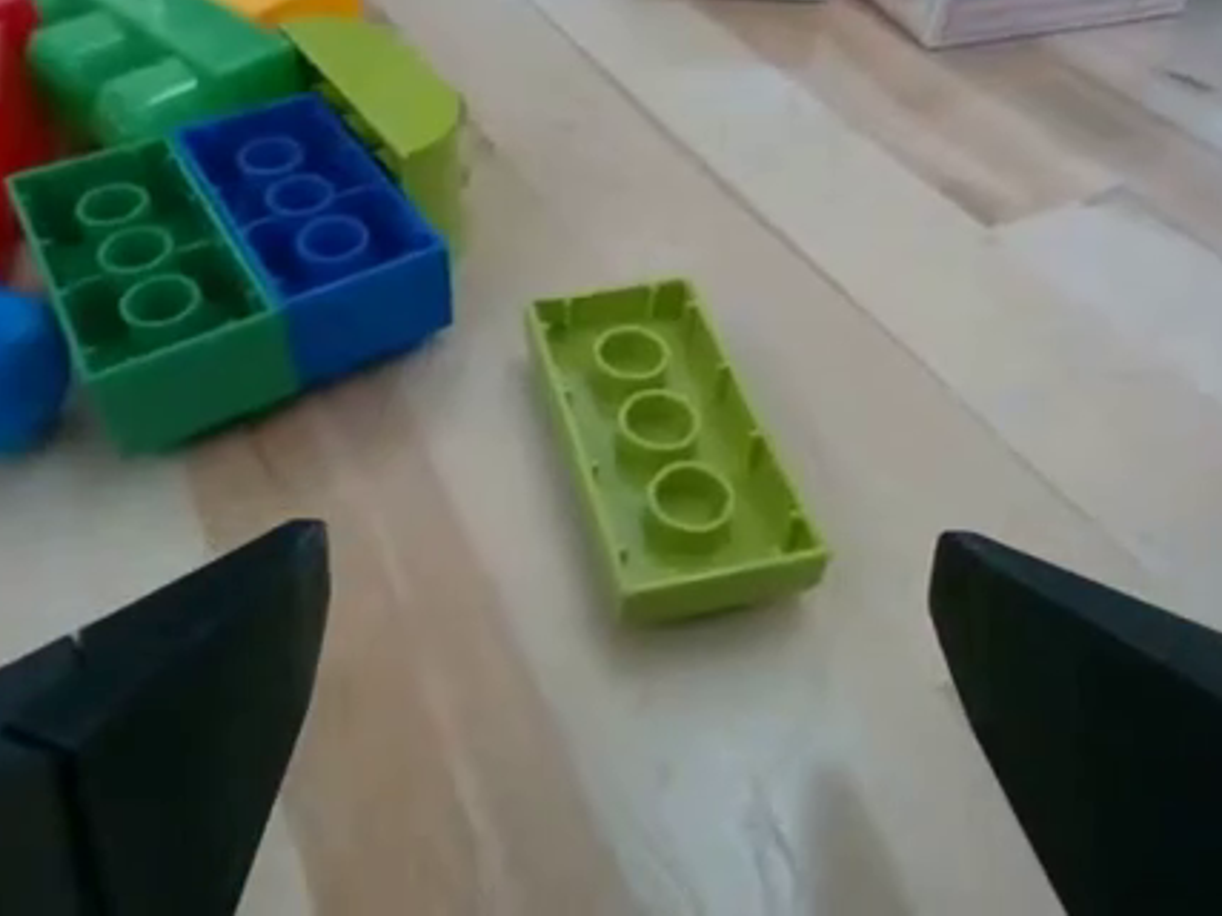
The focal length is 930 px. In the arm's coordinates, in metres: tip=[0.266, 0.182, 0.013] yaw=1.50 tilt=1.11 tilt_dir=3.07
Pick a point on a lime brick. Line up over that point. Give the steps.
Lime brick: pixel (676, 447)
Spot straight below the gripper: (623, 686)
Gap right in the picture ≈ 0.010 m
Gap up in the picture ≈ 0.038 m
Picture right, in the arm's axes = (cos(yaw), sin(yaw)) = (cos(1.50), sin(1.50)) = (0.071, 0.997)
Picture up, in the arm's axes = (-sin(yaw), cos(yaw)) = (-0.997, 0.071)
Move = gap right × picture right + gap up × picture up = 0.010 × (0.071, 0.997) + 0.038 × (-0.997, 0.071) = (-0.037, 0.013) m
Goal = tip + move = (0.266, 0.182) + (-0.037, 0.013) = (0.229, 0.195) m
Distance to move = √((-0.037)² + 0.013²) = 0.039 m
Already lined up (within 0.02 m)? 0.039 ≥ 0.02, so no
